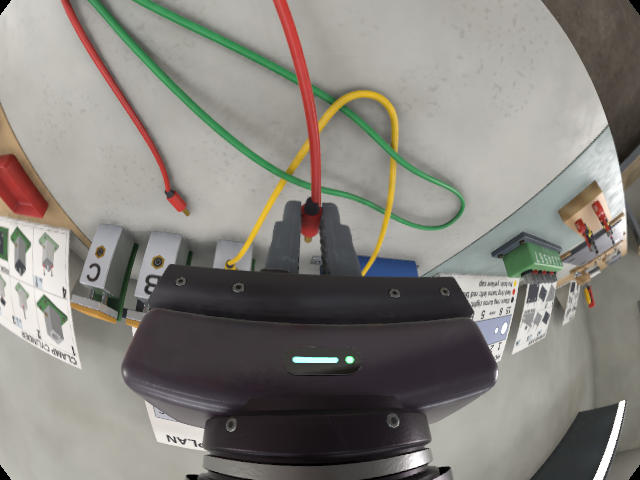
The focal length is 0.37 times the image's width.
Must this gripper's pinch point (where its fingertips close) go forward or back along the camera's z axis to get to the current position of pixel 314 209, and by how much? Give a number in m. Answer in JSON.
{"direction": "back", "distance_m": 0.019}

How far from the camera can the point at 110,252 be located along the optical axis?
25.3 cm

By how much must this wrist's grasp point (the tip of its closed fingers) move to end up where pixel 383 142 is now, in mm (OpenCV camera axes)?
(57, -59, 9)

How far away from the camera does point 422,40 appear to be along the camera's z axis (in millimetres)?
106

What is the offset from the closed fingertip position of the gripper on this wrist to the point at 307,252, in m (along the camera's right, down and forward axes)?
(-0.013, 0.038, 0.206)

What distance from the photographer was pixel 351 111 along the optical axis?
6.17 inches

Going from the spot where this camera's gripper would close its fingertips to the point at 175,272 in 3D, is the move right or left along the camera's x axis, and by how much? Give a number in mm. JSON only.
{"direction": "left", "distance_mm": 44}

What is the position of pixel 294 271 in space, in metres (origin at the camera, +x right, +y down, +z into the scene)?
(-0.011, 0.013, 0.098)

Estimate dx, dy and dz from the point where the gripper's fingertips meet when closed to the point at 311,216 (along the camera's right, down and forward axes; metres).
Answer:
(0.001, 0.003, -0.015)

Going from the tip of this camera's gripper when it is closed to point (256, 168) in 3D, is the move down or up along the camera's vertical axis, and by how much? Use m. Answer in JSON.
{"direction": "up", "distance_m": 0.050}

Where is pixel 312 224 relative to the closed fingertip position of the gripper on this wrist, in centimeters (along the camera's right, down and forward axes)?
(0.2, 0.8, -0.9)

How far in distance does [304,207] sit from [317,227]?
1.9 centimetres

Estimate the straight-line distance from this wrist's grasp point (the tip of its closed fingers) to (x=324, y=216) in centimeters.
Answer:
2.4

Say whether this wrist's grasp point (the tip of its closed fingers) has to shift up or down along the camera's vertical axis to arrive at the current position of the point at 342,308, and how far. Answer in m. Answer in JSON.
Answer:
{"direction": "down", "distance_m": 0.038}

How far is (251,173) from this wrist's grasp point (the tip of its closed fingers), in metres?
0.094

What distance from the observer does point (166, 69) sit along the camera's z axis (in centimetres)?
11.3

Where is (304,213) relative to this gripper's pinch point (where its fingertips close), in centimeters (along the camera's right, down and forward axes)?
(-0.3, 0.1, -1.5)

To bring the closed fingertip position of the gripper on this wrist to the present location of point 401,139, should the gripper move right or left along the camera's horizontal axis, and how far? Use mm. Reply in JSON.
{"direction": "right", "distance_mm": 78}

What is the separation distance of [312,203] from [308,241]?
1.77 inches
